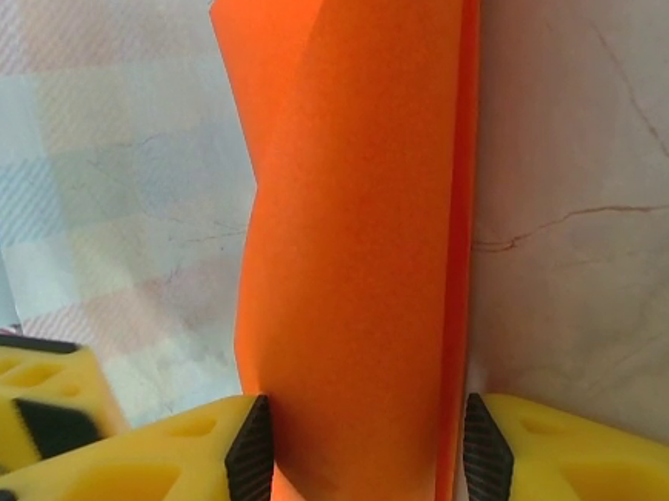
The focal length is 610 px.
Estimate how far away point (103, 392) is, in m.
0.12
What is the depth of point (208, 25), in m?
0.14
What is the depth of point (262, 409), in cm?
8.7
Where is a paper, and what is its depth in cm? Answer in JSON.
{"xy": [346, 33], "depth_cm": 7.2}
